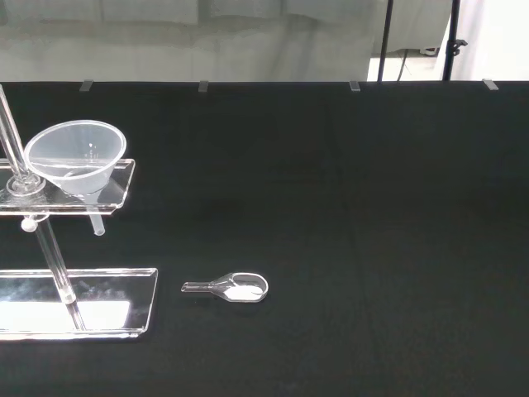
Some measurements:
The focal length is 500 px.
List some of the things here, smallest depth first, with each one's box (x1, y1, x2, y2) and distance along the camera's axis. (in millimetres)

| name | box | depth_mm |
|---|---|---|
| clear acrylic funnel stand | [0, 85, 158, 341] | 511 |
| clear plastic funnel | [24, 120, 126, 235] | 517 |
| clear plastic funnel | [181, 273, 269, 303] | 623 |

